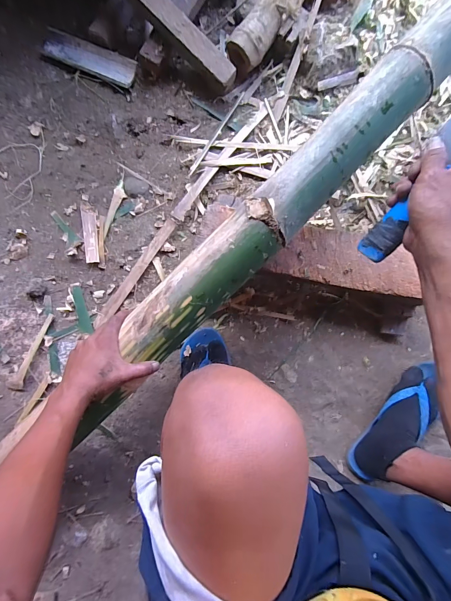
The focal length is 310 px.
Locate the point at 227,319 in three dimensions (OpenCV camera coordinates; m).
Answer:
(0.003, 0.042, 0.663)

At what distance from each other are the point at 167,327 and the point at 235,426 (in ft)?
0.945

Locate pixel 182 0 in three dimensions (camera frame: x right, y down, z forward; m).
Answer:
(-0.099, -0.695, 0.706)

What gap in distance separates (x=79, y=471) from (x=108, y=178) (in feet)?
2.100

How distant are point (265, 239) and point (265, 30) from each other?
0.560m

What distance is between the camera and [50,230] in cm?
69.4

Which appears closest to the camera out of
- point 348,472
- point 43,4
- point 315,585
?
point 315,585

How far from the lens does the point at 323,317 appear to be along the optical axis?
0.637m

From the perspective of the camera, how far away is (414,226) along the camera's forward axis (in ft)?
1.067

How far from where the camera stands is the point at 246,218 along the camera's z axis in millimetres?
462

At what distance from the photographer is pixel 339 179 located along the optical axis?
0.472 meters

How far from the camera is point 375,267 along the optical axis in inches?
21.76

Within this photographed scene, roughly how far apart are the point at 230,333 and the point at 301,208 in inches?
11.97

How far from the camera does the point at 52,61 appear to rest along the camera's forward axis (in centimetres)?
76.0

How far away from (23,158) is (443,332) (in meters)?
0.888

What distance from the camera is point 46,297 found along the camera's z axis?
66.4cm

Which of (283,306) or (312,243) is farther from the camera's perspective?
(283,306)

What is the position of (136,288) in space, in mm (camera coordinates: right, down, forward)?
(-195, -26, 673)

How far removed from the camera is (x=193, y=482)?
20.0 centimetres

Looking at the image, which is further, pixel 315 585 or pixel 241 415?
pixel 315 585

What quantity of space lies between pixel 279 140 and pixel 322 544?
757 mm

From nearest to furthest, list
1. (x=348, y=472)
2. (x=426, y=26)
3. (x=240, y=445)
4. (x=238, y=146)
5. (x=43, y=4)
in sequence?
(x=240, y=445) < (x=426, y=26) < (x=348, y=472) < (x=238, y=146) < (x=43, y=4)

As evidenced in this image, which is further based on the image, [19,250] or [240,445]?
[19,250]
